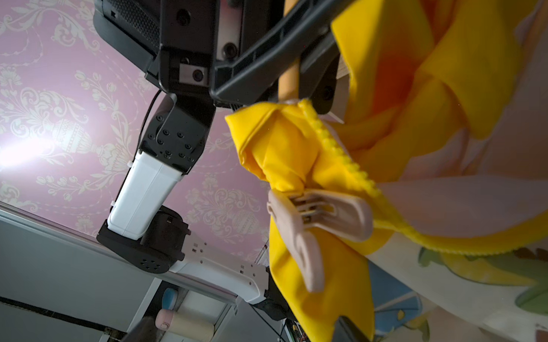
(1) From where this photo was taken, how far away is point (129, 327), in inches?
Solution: I'd estimate 32.5 inches.
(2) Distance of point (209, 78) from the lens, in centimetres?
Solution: I'd say 13.8 centimetres.
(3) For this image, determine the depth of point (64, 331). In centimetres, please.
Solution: The depth is 74.8 centimetres.
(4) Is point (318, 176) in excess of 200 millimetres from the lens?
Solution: Nope.
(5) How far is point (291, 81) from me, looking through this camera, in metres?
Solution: It's roughly 0.108 metres from the lens.
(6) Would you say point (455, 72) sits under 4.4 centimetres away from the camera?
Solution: Nope.
